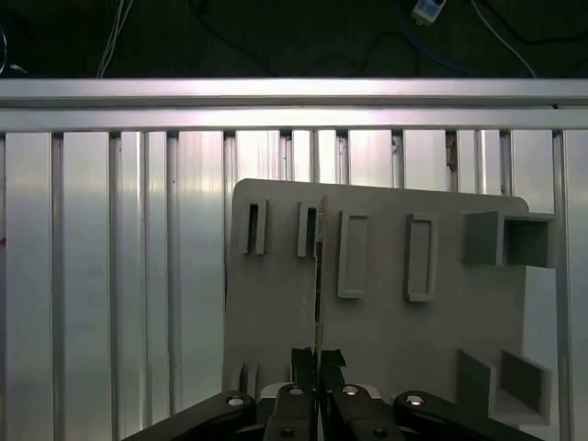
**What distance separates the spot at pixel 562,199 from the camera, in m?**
0.264 metres from the camera.

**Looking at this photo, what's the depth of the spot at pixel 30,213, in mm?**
Maybe 250 millimetres.

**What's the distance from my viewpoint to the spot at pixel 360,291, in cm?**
About 24.0 centimetres.

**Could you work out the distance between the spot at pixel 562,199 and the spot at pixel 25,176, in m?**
About 0.386 metres.

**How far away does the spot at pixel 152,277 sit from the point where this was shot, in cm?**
About 25.2 centimetres from the camera.

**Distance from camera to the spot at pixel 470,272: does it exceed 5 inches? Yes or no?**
Yes.

